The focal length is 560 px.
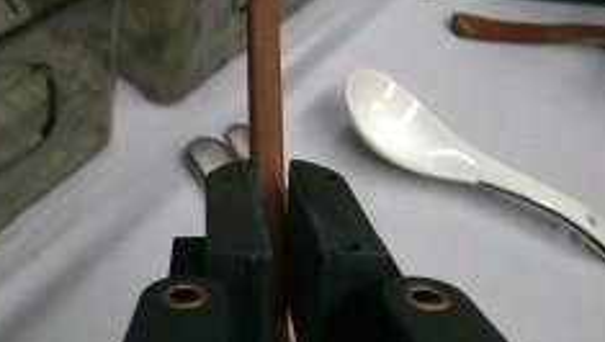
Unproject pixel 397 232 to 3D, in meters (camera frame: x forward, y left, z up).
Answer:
(0.225, -0.036, -0.024)

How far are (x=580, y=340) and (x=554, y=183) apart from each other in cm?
7.7

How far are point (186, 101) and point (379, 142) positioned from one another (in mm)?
81

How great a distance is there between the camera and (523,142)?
0.932 ft

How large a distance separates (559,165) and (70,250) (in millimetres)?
224

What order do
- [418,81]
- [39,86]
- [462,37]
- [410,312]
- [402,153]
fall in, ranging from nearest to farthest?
[410,312] < [39,86] < [402,153] < [418,81] < [462,37]

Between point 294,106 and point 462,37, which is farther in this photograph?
point 462,37

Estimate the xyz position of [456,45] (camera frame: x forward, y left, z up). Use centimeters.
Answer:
(32.1, -8.3, 6.9)

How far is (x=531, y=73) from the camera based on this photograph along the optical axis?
324 millimetres

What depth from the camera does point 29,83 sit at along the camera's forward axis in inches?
5.52

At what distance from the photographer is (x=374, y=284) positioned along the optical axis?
0.078 meters

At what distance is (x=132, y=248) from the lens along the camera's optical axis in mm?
184

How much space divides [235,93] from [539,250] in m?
0.141

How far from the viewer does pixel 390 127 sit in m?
0.240

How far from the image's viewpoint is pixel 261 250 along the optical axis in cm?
7.7

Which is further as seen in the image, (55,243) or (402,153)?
(402,153)

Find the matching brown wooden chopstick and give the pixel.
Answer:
(266, 57)

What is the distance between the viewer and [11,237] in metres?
0.171
